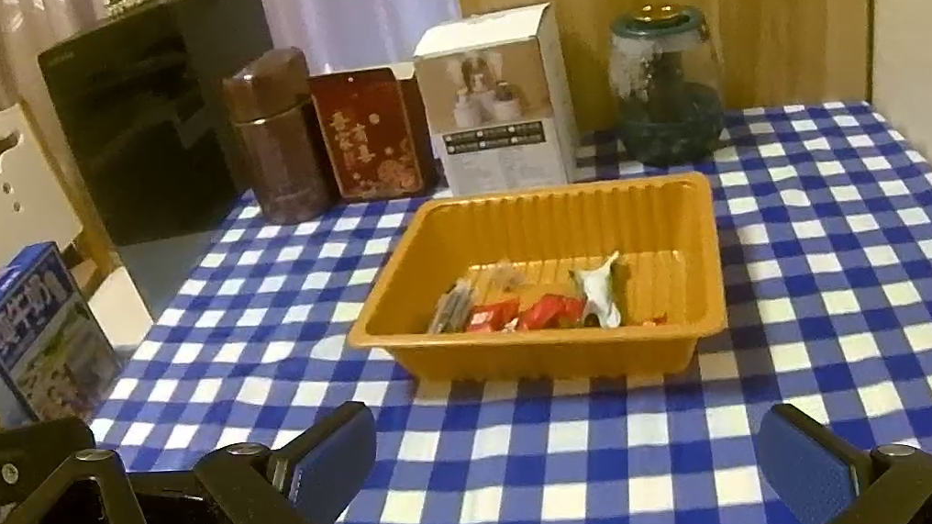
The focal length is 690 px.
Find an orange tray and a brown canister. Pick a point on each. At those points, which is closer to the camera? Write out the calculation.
Orange tray: at (659, 223), depth: about 62.3 cm
Brown canister: at (266, 99), depth: about 72.7 cm
Depths: 62.3 < 72.7
Closer: orange tray
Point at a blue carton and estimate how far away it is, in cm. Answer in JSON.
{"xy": [27, 327], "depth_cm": 81.0}
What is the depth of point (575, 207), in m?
0.631
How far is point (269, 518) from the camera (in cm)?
7.3
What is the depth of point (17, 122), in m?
1.253
